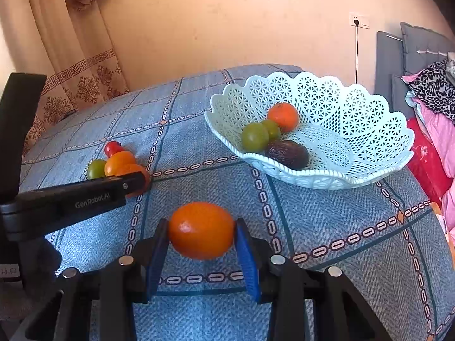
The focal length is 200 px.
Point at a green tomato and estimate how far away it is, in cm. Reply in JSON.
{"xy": [254, 135], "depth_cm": 17.3}
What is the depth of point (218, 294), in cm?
11.9
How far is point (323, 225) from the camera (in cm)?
12.4
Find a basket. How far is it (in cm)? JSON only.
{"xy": [356, 142], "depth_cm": 17.1}
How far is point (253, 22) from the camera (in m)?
0.790
